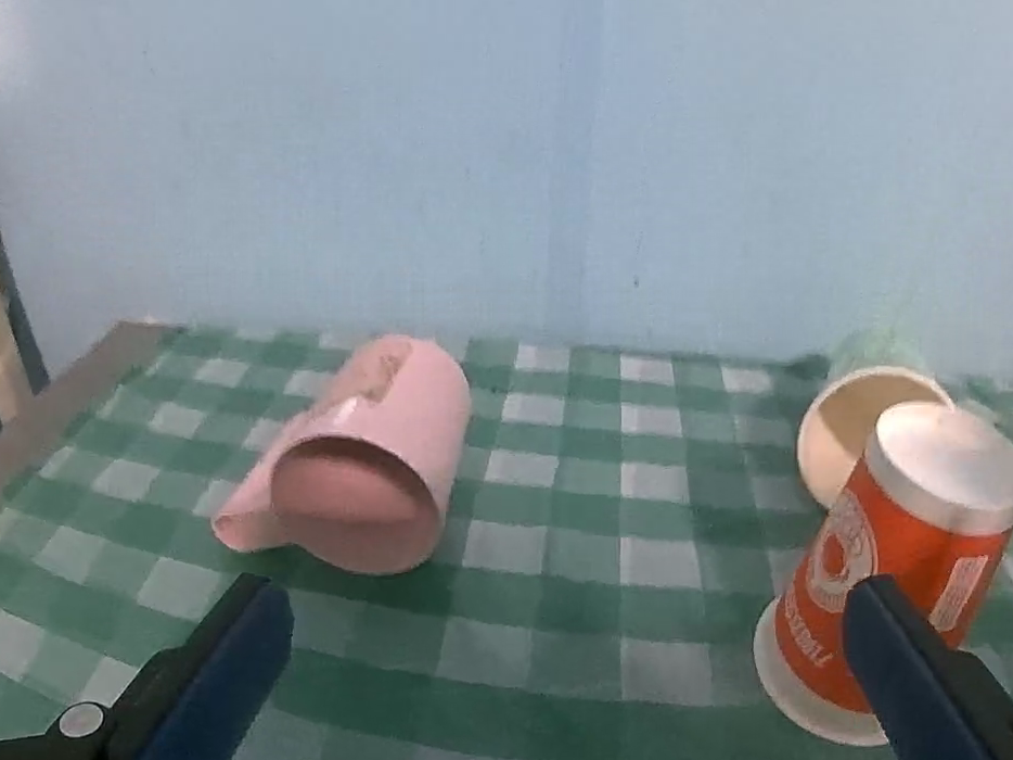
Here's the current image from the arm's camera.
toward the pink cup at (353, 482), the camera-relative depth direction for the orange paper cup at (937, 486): farther
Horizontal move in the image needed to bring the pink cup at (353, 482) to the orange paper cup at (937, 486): right.
